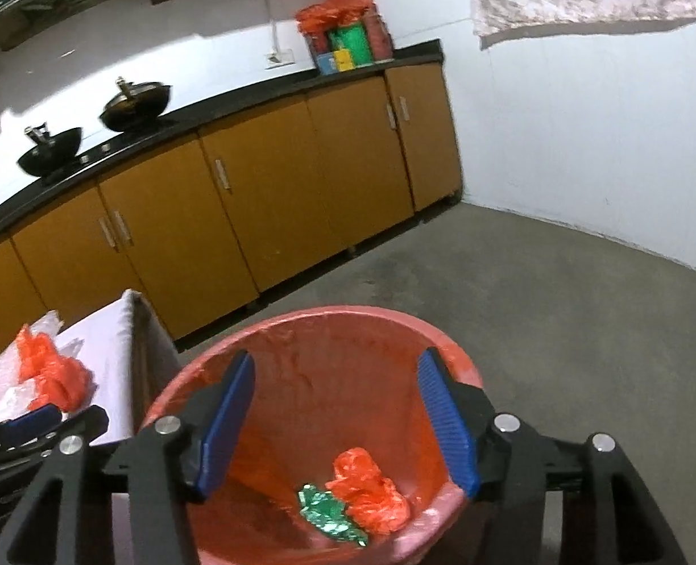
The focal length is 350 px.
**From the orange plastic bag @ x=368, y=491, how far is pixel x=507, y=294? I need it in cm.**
88.8 cm

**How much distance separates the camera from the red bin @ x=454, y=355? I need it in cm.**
25.7 cm

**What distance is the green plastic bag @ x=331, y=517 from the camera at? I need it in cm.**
35.7 cm

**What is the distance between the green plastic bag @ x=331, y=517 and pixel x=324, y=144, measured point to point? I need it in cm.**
120.2 cm

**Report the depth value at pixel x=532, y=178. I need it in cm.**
132.7 cm

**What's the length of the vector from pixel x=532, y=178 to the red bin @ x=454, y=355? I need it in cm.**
138.9 cm

